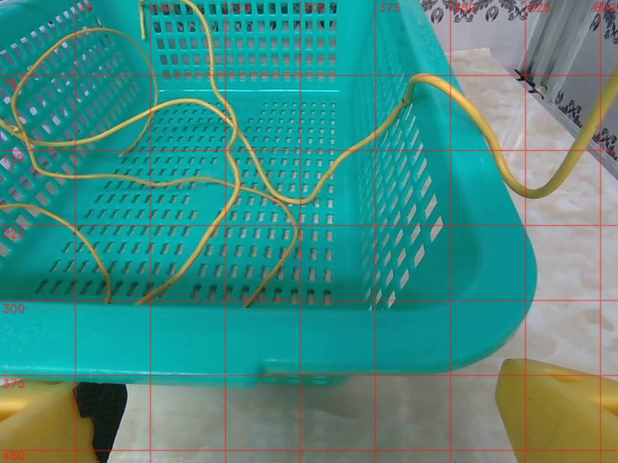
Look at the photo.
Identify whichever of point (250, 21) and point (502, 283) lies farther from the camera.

point (250, 21)

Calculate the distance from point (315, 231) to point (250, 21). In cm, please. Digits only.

21.5

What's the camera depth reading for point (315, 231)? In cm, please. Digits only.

23.9

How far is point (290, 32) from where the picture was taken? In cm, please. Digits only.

33.3

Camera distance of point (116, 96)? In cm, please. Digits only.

31.6

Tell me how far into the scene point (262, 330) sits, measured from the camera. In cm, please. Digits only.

7.8

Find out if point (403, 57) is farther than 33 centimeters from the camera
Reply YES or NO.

NO

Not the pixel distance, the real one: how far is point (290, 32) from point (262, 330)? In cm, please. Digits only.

32.3

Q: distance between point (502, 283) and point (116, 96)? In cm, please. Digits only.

33.4

